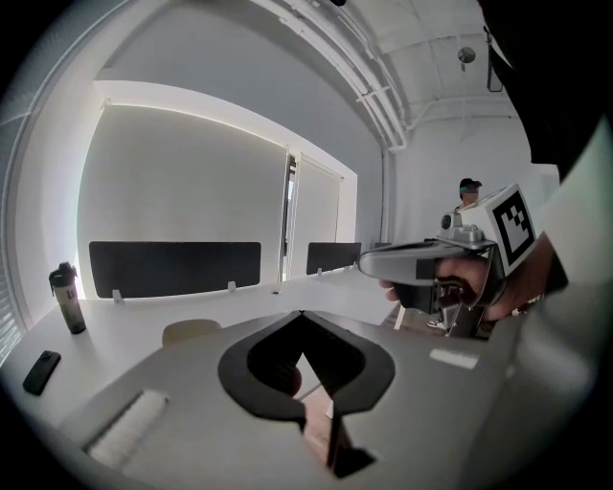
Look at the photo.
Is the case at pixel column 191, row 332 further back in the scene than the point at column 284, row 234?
no
